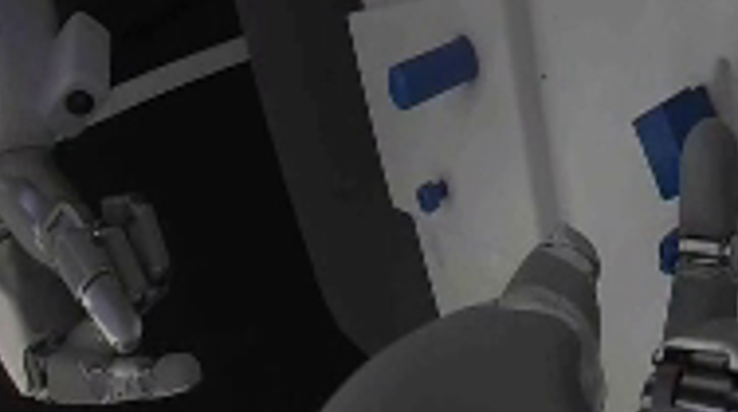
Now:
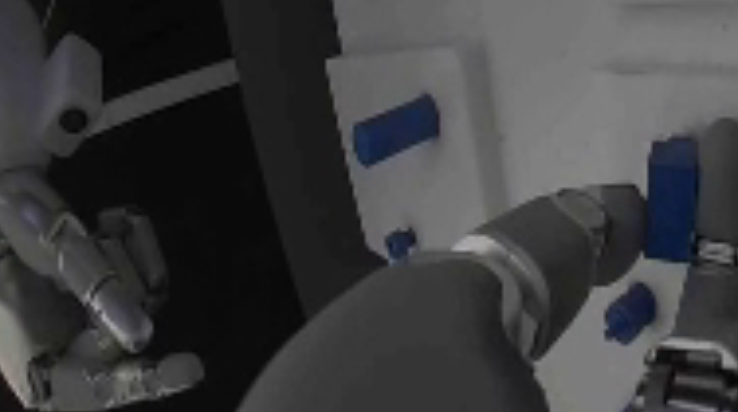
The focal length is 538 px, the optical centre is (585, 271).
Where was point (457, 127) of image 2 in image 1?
[497, 67]
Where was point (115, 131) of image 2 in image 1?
[120, 116]
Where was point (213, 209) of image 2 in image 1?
[223, 190]
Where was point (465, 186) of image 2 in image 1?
[505, 132]
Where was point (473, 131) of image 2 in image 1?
[514, 71]
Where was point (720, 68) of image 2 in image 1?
out of view
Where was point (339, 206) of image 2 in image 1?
[364, 173]
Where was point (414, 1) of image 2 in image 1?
out of view
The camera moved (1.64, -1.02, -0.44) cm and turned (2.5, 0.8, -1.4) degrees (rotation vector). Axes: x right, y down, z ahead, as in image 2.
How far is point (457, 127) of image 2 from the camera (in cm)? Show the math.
Same point in image 1: (497, 67)
Lens distortion: too large to triangulate
Estimated depth ≈ 22.1 cm
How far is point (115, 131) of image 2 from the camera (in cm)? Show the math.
Same point in image 1: (120, 116)
Lens distortion: too large to triangulate
Estimated depth ≈ 102.5 cm
